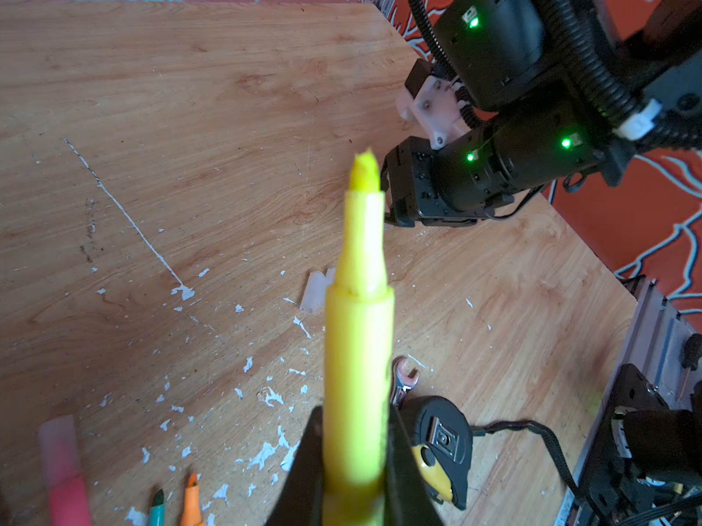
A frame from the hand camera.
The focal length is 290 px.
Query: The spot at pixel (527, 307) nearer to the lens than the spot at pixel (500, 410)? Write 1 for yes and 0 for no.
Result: 0
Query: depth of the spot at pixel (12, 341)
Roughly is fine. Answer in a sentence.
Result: The camera sees the spot at pixel (12, 341) at a depth of 20 centimeters.
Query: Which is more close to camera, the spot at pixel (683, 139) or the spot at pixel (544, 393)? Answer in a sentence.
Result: Weighing the spot at pixel (683, 139) against the spot at pixel (544, 393) for camera distance, the nearer is the spot at pixel (683, 139).
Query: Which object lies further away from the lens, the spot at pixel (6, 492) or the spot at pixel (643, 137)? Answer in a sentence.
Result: When the spot at pixel (6, 492) and the spot at pixel (643, 137) are compared by camera distance, the farther is the spot at pixel (6, 492).
